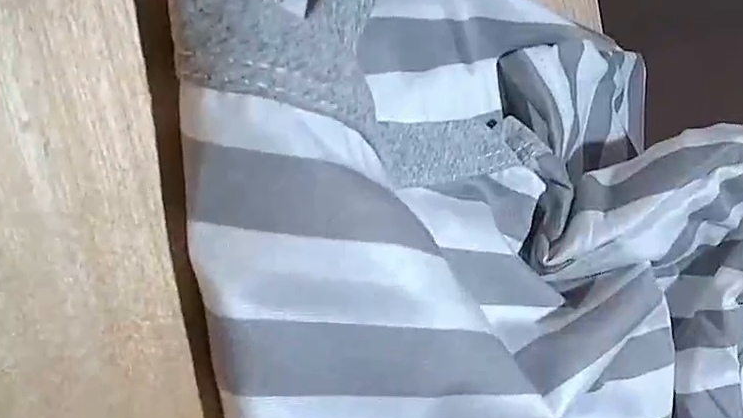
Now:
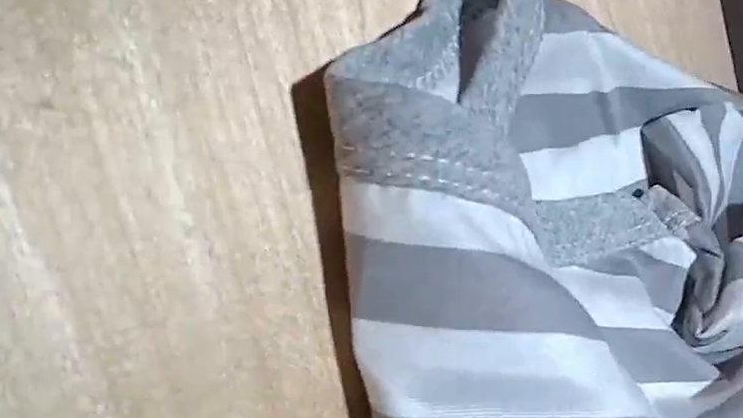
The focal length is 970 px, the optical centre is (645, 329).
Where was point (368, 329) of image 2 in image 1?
[203, 230]
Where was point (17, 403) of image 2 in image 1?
out of view
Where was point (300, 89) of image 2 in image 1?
out of view
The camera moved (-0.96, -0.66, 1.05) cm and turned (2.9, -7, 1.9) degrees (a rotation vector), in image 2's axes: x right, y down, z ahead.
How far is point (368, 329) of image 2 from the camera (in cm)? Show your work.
In image 1: (203, 230)
Lens distortion: too large to triangulate
Depth ~ 16.6 cm
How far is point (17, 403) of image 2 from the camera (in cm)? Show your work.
In image 1: out of view, so can't triangulate
Depth ~ 11.5 cm
